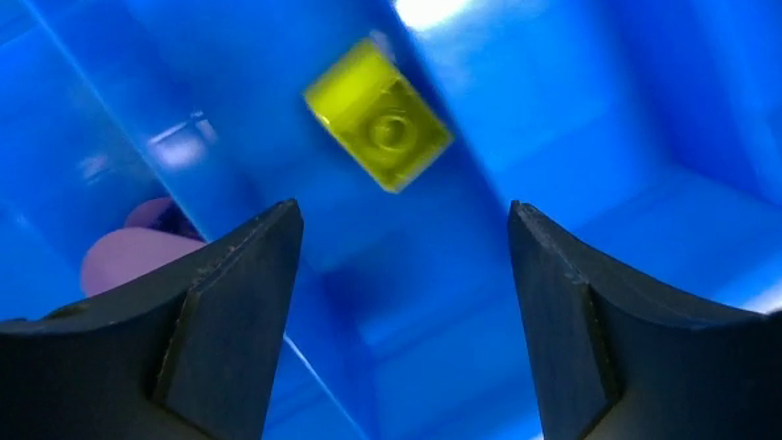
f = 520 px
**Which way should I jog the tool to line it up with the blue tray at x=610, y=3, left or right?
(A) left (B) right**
(B) right

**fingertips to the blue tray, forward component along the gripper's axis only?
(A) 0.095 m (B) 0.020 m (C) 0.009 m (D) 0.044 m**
(A) 0.095 m

